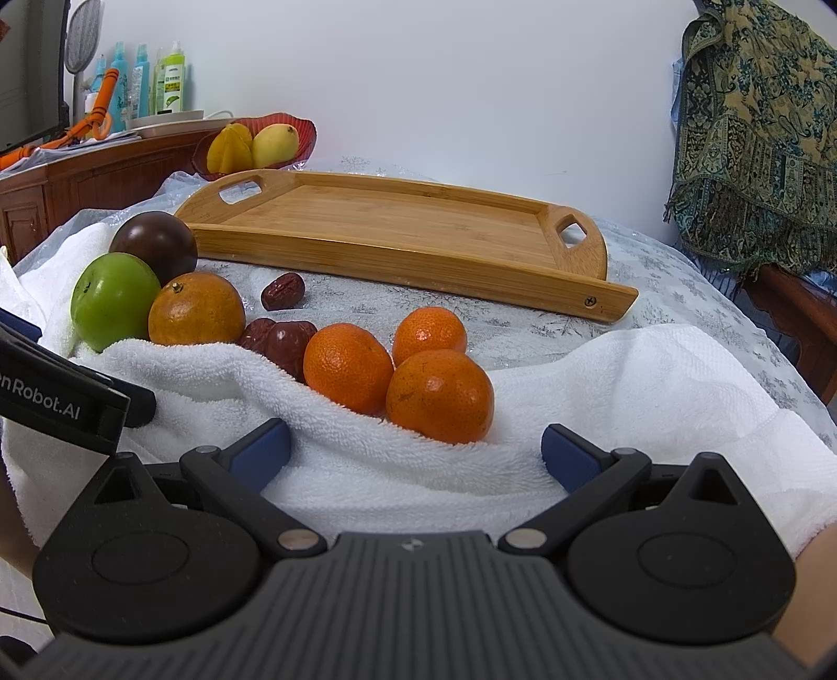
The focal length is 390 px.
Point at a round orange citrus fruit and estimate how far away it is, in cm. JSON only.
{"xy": [425, 329], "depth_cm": 17.3}
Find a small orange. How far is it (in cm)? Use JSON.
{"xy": [347, 364], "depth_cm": 15.2}
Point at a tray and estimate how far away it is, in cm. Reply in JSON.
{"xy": [495, 225], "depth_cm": 37.5}
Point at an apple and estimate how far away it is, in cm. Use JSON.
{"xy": [114, 293], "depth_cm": 15.9}
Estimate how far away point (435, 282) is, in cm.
25.0
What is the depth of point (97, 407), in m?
0.094
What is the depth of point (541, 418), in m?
0.165
